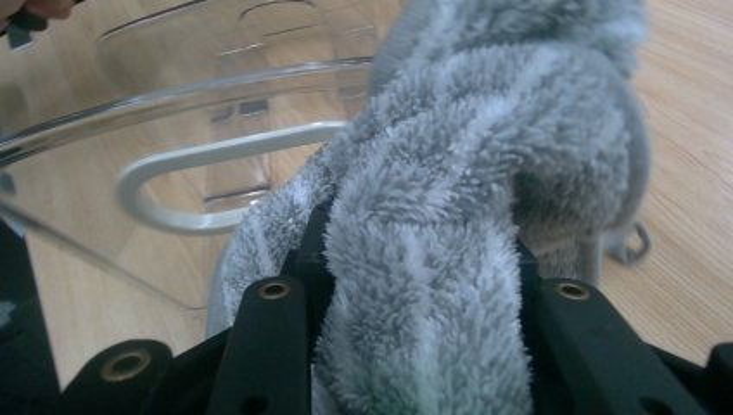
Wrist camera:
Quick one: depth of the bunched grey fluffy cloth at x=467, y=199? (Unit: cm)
Roughly 7.5 centimetres.
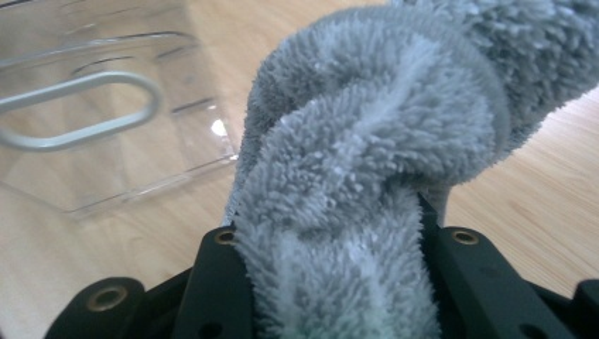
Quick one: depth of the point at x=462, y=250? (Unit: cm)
Roughly 6.9 centimetres.
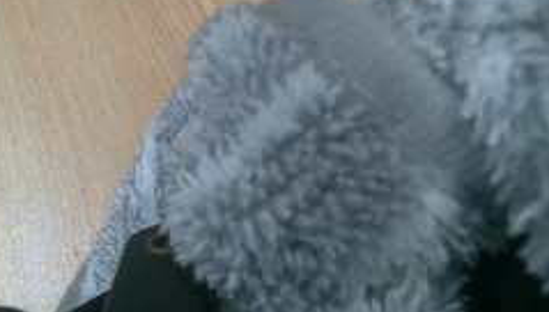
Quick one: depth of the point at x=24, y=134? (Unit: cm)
Roughly 13.1 centimetres.
